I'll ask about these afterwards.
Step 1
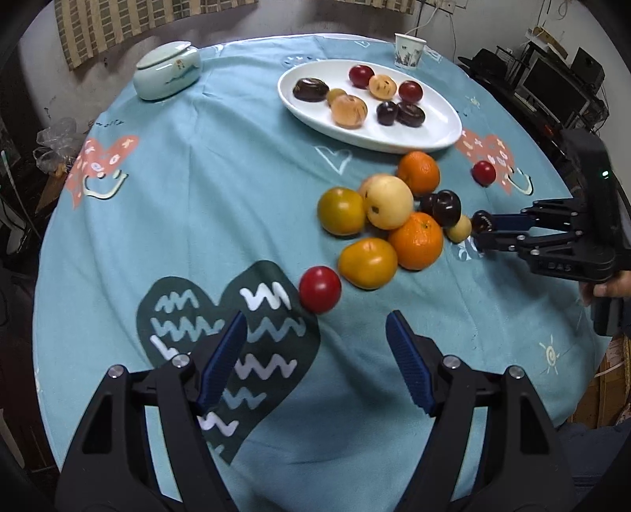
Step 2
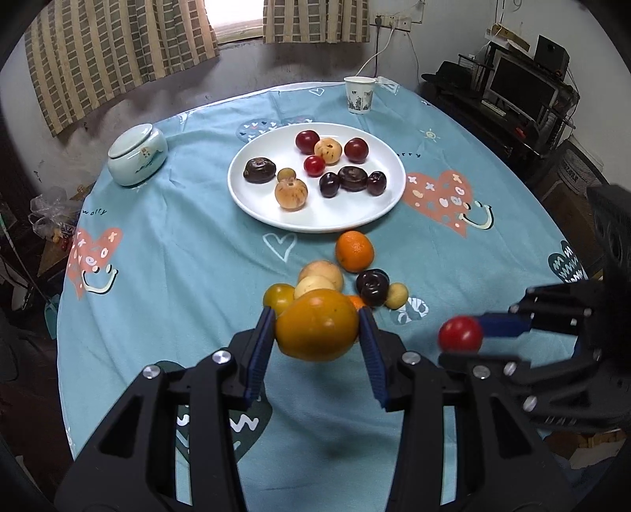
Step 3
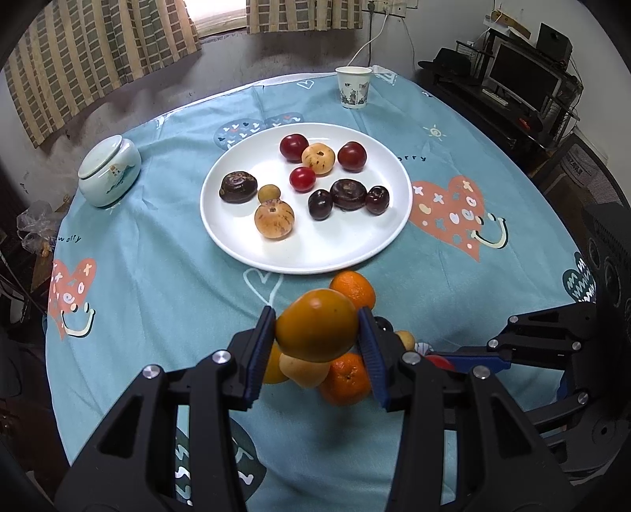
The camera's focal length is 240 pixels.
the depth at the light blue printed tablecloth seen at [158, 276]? 242 mm
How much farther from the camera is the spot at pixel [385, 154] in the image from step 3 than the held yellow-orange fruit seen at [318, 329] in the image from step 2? 199 mm
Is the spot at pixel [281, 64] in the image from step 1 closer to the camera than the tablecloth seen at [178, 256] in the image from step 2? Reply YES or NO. NO
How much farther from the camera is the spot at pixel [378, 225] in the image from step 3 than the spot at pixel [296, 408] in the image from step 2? 78 mm
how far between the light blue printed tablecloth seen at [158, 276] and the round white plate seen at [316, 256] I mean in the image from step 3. 188 mm
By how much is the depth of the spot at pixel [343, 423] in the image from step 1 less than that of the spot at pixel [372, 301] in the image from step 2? 78 mm
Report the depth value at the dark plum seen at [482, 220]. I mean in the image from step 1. 194 mm
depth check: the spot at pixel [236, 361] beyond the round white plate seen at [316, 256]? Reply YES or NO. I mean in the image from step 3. NO
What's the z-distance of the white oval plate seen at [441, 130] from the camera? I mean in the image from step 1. 273 mm
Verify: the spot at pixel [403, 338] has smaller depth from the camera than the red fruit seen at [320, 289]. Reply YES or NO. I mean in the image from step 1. YES
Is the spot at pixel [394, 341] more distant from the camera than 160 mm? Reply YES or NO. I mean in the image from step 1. NO
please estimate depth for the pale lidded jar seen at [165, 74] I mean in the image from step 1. 260 mm
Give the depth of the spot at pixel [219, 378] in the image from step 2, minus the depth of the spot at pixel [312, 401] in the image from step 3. -117 mm
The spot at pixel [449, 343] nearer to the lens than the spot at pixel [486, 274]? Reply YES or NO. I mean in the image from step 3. YES
